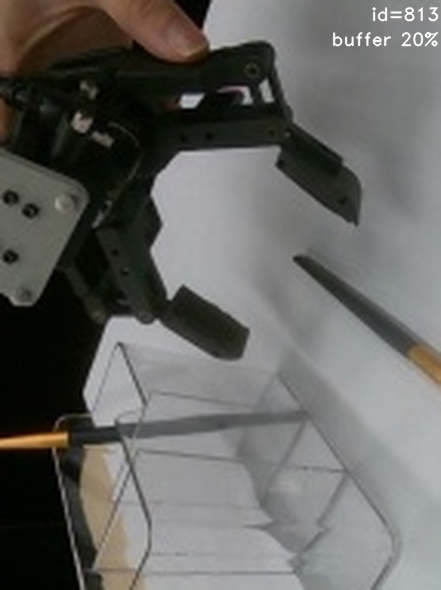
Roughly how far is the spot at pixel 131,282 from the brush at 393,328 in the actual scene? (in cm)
11.2cm
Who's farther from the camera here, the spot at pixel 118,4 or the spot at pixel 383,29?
The spot at pixel 383,29
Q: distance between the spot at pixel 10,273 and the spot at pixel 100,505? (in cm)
10.8cm
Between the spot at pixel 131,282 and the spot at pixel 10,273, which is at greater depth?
The spot at pixel 131,282
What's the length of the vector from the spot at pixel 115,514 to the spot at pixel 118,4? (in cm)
19.0cm
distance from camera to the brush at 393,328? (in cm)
26.1cm
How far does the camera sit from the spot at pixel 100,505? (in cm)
28.3cm
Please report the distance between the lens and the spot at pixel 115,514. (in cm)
26.5cm
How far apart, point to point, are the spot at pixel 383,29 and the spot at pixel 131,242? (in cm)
15.6cm
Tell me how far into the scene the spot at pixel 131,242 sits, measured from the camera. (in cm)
28.1cm
